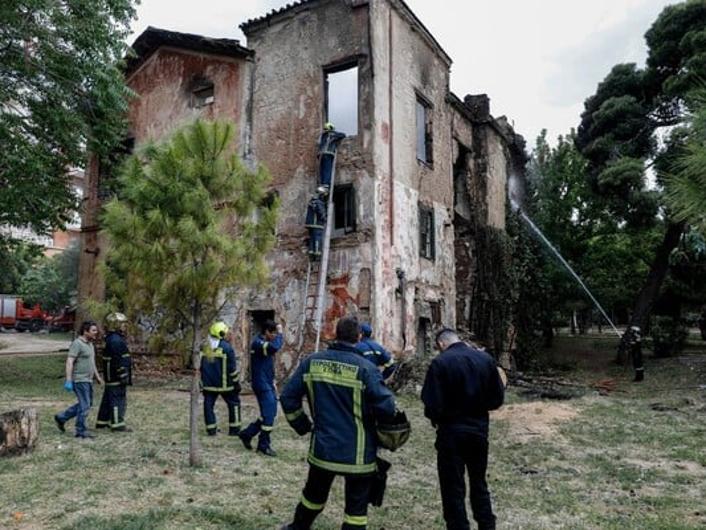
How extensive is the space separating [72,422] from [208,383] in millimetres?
2930

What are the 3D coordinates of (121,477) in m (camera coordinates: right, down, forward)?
(-2.52, 2.31, 6.22)

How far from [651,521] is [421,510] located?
216 cm

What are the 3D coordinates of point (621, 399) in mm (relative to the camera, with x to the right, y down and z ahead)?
(6668, 3335, 14367)

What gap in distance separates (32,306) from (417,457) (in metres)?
37.7

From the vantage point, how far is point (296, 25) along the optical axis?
15518 millimetres

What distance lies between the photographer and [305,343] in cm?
1406

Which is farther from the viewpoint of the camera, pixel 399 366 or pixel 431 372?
pixel 399 366

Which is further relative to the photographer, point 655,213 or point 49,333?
point 49,333

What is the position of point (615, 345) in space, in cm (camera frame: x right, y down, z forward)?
(1262, 386, 2788)

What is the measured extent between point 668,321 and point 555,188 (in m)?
8.93

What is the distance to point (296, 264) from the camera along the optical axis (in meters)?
14.7

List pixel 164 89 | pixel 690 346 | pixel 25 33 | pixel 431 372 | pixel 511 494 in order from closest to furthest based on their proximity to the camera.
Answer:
pixel 431 372, pixel 511 494, pixel 25 33, pixel 164 89, pixel 690 346

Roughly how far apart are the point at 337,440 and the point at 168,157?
428 centimetres

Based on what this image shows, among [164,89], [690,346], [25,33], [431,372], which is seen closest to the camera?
[431,372]

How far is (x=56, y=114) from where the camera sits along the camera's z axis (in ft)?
44.0

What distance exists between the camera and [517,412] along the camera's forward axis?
1170 centimetres

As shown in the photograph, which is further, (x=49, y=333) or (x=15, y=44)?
(x=49, y=333)

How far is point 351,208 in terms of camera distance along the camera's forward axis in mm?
14360

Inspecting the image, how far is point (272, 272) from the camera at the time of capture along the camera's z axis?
14.9 meters

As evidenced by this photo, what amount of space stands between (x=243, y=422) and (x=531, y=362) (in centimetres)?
1433

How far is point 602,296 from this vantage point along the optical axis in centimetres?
2861

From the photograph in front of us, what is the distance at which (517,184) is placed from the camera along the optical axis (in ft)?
83.1
